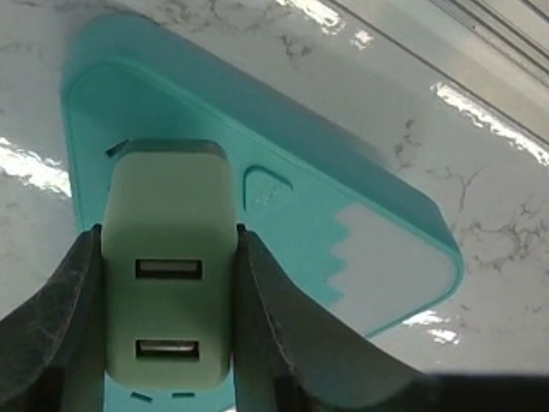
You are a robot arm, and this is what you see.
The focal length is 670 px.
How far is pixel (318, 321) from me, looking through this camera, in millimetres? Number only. 97
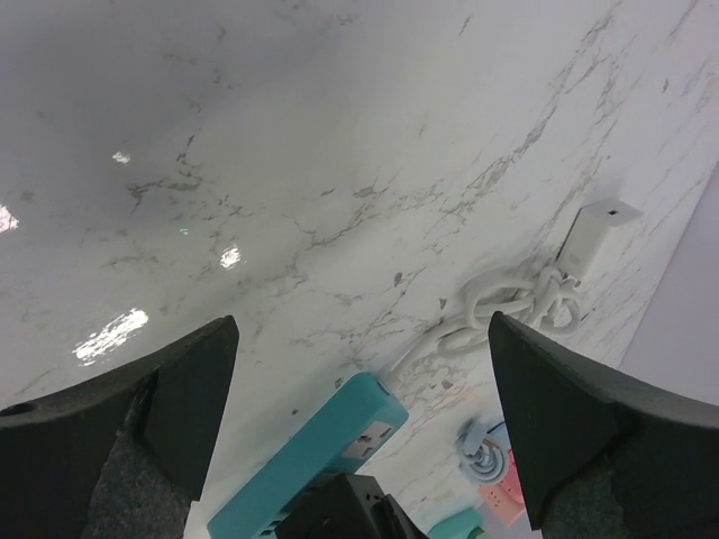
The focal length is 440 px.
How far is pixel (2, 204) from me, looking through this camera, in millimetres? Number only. 129
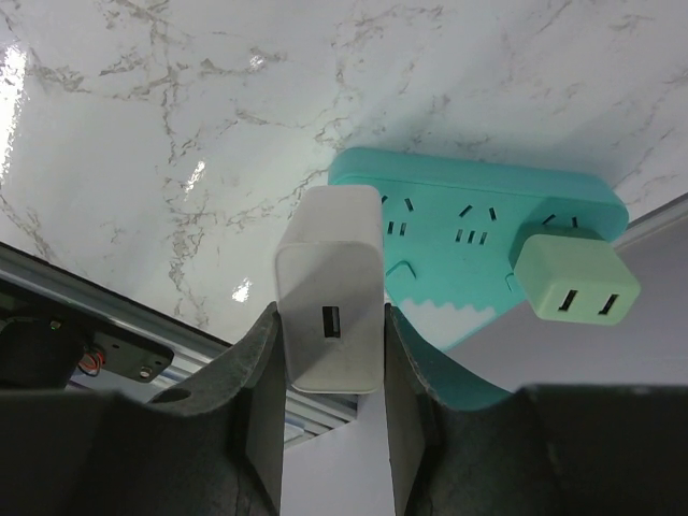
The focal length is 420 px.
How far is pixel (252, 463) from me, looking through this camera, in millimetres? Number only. 79
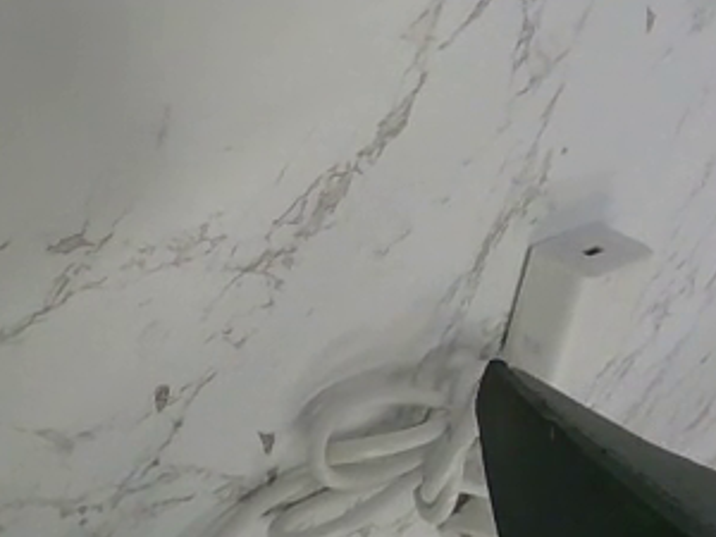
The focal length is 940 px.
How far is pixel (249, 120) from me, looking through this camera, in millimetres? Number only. 271
